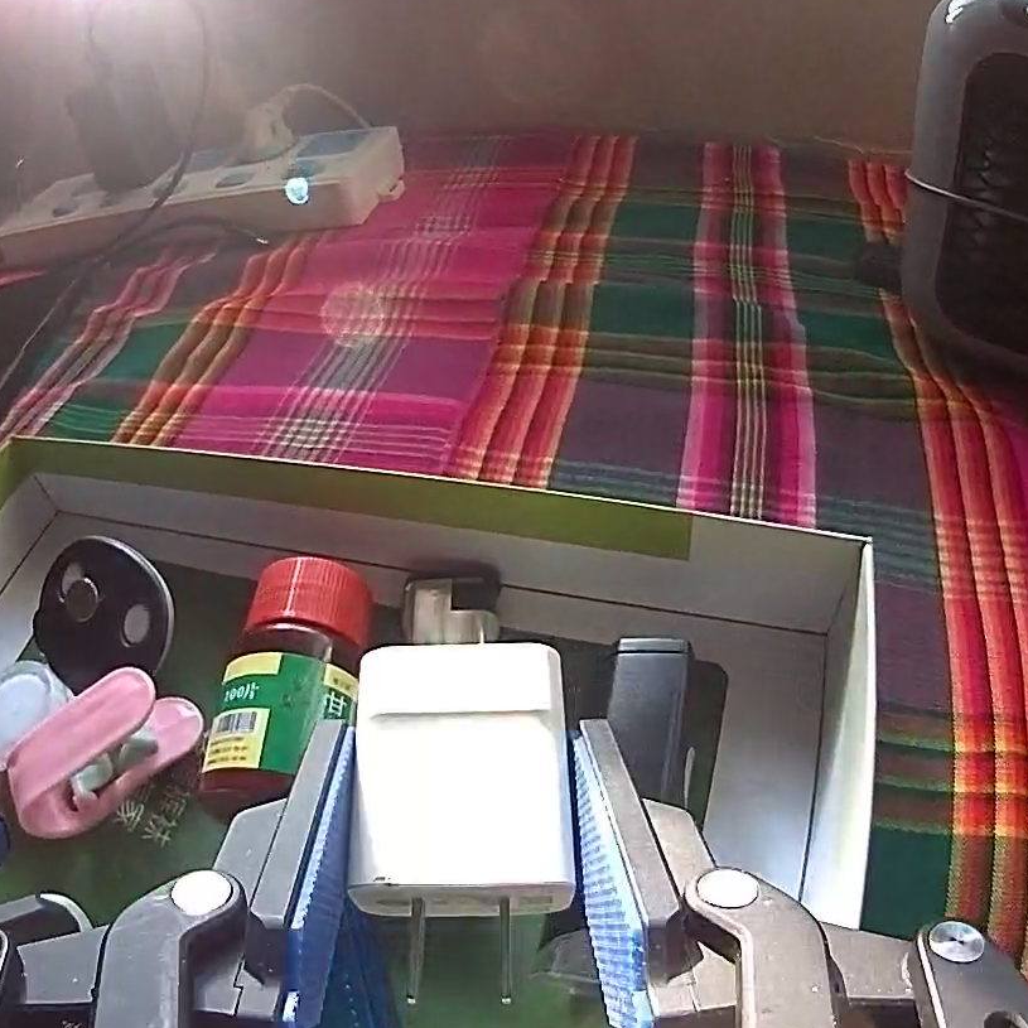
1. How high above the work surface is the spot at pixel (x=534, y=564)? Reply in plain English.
It's 1.7 centimeters up.
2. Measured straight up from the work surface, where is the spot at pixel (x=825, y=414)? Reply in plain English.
It's 0.0 centimeters up.
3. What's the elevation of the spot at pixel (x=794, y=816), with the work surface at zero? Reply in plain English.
Its height is 0.0 centimeters.
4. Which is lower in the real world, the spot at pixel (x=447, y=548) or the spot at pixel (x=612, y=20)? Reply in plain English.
It's the spot at pixel (x=447, y=548).
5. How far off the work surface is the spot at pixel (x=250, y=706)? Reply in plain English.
It's 3.3 centimeters up.
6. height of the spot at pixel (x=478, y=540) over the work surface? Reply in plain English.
It's 2.2 centimeters up.
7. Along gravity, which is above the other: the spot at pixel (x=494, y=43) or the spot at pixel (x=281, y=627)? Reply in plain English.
It's the spot at pixel (x=494, y=43).
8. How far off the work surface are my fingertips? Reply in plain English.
The tips are 3.4 centimeters up.
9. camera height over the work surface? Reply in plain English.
The camera is at 15.5 centimeters.
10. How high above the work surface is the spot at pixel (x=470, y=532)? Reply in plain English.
It's 2.4 centimeters up.
